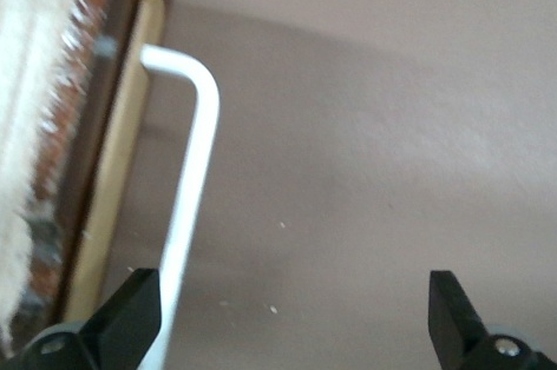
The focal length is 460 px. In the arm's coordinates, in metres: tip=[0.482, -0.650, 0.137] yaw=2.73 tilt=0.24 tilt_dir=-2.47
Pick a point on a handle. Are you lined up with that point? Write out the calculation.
Handle: pixel (189, 176)
Where the gripper would land: (284, 241)
Offset right in the picture: about -0.036 m
Offset up in the picture: about 0.043 m
Picture right, in the arm's axes = (cos(yaw), sin(yaw)) = (cos(2.73), sin(2.73)) = (-0.916, 0.400)
Picture up, in the arm's axes = (-sin(yaw), cos(yaw)) = (-0.400, -0.916)
Move = offset right * picture right + offset up * picture up = -0.036 * (-0.916, 0.400) + 0.043 * (-0.400, -0.916) = (0.016, -0.054) m
Goal = tip + move = (0.482, -0.650) + (0.016, -0.054) = (0.498, -0.704) m
Distance to move = sqrt(0.016^2 + (-0.054)^2) = 0.056 m
Lined up (within 0.02 m)? 0.056 >= 0.02, so no
